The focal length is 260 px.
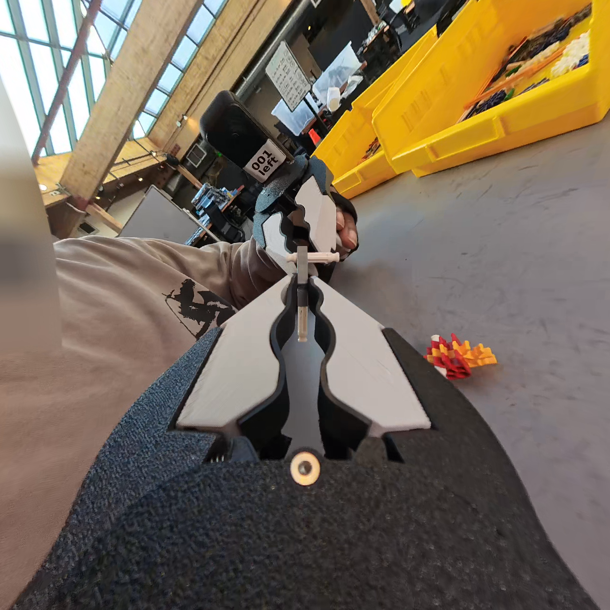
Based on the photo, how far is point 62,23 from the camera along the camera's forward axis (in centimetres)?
400.3

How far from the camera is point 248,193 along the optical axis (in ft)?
15.184

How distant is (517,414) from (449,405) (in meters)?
0.103

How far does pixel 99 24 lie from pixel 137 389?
321.23 inches

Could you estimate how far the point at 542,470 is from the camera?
0.116 m

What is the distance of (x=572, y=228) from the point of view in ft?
0.572

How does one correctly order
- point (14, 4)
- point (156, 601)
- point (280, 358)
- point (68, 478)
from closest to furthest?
point (156, 601) → point (280, 358) → point (68, 478) → point (14, 4)

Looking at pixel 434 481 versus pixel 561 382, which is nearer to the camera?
pixel 434 481

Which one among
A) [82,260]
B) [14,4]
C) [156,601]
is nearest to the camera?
[156,601]

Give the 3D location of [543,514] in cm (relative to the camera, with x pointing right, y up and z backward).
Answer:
(10.1, -8.9, -10.9)

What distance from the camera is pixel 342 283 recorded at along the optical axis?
343mm

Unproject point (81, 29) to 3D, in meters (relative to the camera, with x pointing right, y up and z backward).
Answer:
(-3.234, 3.989, -3.708)

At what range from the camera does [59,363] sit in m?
0.219

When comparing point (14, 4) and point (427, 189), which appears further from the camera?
point (14, 4)

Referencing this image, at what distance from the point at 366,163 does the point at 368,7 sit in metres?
7.190

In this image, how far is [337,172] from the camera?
0.593 metres

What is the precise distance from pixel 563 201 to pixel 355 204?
343 millimetres

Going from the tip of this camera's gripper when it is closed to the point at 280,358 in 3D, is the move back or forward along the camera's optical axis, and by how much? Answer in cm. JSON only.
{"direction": "back", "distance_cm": 6.9}

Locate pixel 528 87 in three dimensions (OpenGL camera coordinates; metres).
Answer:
(0.259, 0.252, -0.297)

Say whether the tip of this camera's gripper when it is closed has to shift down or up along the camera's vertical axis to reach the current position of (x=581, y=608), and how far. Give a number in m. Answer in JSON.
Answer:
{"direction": "down", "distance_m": 0.061}

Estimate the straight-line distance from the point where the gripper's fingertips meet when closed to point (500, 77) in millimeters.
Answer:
488

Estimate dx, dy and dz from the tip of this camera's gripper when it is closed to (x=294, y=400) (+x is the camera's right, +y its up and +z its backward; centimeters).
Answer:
(-1.1, -11.4, -11.4)

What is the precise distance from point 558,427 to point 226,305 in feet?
1.222

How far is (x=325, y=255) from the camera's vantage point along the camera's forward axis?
0.521ft

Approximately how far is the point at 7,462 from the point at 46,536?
0.055 meters

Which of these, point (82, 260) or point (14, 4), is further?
point (14, 4)

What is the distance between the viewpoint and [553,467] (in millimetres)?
115
